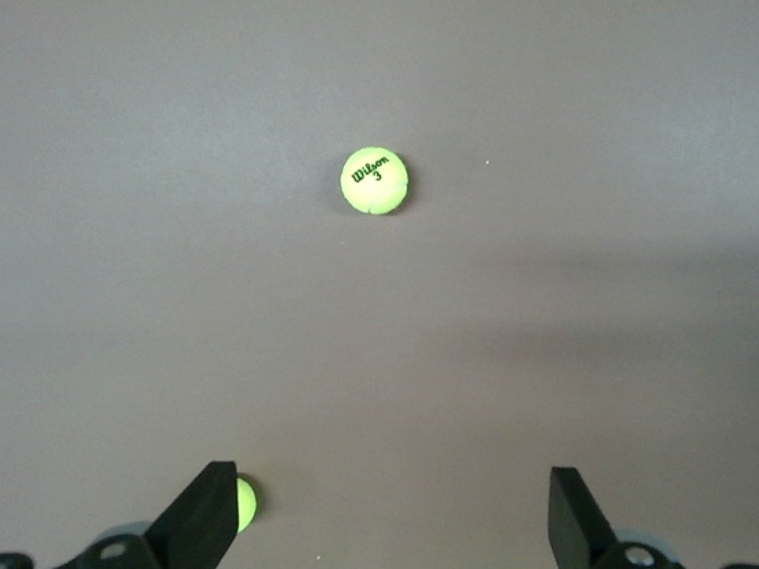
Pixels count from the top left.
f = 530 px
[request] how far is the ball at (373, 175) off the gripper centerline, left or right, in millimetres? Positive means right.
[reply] -44
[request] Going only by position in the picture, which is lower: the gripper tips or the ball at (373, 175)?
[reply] the gripper tips
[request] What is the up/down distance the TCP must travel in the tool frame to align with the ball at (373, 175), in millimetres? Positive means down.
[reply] -150
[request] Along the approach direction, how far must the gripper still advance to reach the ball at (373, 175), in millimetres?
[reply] 374
